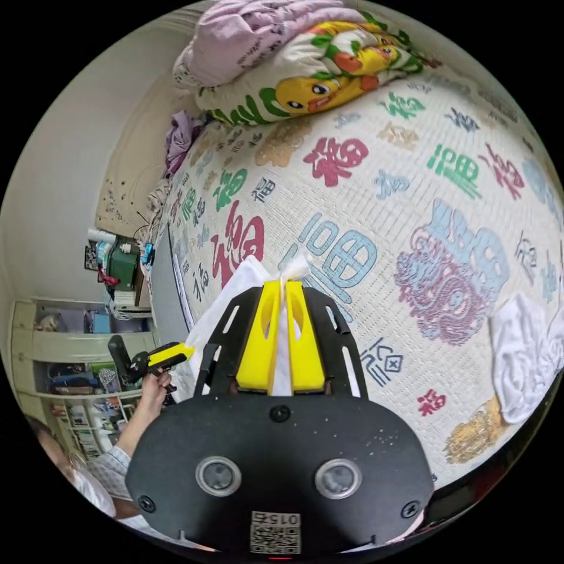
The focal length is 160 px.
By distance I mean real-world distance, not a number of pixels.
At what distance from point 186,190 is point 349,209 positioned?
30.31 inches

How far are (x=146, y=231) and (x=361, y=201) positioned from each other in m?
1.47

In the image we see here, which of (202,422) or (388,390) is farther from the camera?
(388,390)

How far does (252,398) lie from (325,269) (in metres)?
0.21

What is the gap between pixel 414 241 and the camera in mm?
161

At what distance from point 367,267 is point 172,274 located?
0.73 m

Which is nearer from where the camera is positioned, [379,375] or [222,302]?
[379,375]

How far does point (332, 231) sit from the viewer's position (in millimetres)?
226

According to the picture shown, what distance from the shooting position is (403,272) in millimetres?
170

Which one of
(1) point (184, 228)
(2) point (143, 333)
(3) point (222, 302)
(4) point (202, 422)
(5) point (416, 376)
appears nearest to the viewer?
(4) point (202, 422)

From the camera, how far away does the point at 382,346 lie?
180 mm

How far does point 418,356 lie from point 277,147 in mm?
474

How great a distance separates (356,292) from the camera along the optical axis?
20.4cm

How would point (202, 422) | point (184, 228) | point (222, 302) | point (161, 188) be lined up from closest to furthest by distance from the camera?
point (202, 422), point (222, 302), point (184, 228), point (161, 188)

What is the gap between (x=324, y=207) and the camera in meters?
0.24

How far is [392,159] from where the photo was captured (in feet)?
0.55

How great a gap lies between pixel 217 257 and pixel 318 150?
0.34 metres

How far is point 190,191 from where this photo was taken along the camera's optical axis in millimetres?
585

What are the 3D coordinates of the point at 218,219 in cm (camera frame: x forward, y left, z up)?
(41.0, 17.7, 18.3)

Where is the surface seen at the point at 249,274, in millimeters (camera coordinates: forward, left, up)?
(272, 56, 20)

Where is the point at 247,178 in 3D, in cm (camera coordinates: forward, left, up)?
(35.5, 9.1, 27.0)

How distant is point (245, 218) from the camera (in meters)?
0.34

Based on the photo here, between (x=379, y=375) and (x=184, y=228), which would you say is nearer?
(x=379, y=375)
